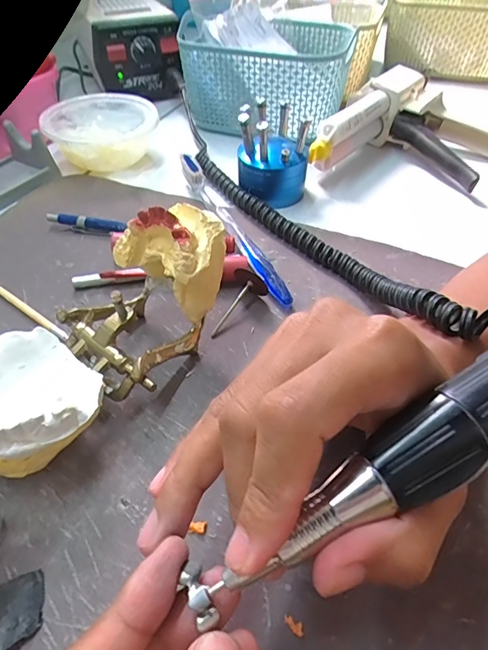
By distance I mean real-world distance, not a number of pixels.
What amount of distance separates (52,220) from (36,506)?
0.224 metres

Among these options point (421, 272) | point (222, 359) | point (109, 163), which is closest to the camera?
point (222, 359)

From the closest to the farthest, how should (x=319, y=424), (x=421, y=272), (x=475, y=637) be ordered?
(x=319, y=424) → (x=475, y=637) → (x=421, y=272)

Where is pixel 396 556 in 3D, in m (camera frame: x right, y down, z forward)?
(0.043, 0.065, 0.121)

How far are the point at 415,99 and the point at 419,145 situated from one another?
54 millimetres

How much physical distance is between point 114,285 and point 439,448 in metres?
0.232

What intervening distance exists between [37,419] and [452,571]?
18.1 cm

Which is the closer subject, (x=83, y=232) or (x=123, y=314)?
(x=123, y=314)

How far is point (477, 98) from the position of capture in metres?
0.558

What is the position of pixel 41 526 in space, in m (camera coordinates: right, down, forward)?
(-0.089, 0.089, 0.190)

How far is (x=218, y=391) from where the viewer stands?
0.785ft

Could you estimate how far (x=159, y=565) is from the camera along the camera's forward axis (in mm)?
126

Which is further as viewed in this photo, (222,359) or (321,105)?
(321,105)

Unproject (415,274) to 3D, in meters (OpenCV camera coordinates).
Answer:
(0.120, -0.035, 0.304)

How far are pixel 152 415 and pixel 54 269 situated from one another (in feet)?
0.483

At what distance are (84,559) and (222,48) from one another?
0.413m

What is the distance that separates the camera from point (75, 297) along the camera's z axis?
28.9 centimetres

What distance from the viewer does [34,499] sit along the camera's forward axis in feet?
0.650

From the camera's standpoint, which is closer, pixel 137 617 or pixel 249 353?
pixel 137 617

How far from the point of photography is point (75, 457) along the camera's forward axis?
21.2 centimetres

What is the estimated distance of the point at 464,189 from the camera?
37.6 centimetres

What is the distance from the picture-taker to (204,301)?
238 millimetres

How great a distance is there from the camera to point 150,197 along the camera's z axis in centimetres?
37.6
